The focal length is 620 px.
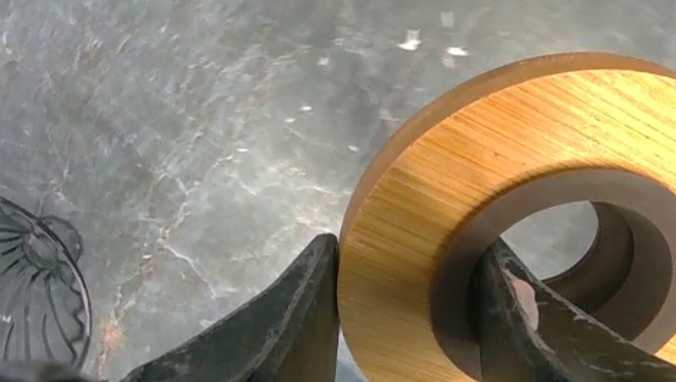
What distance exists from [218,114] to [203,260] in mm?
81

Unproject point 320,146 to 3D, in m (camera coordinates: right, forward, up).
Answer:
(-0.008, 0.339, 0.024)

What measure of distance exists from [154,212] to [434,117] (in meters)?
0.262

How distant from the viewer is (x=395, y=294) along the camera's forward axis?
131 millimetres

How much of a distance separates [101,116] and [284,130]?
94mm

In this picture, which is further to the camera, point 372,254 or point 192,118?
point 192,118

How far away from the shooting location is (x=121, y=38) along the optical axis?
1.077 ft

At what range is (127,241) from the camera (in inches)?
13.99

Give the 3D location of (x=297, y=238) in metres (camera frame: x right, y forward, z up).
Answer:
(-0.021, 0.352, -0.026)

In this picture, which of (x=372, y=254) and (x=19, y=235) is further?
(x=19, y=235)

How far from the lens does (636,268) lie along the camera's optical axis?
0.450 feet

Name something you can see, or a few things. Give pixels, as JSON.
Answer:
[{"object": "honey-grained wooden ring", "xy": [660, 141]}]

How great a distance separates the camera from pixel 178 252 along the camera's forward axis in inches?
14.03

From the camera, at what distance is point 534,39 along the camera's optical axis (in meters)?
0.321

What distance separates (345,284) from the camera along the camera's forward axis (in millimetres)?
131

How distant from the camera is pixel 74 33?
0.328 m

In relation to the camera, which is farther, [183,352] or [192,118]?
[192,118]

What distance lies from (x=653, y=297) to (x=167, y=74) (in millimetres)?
267
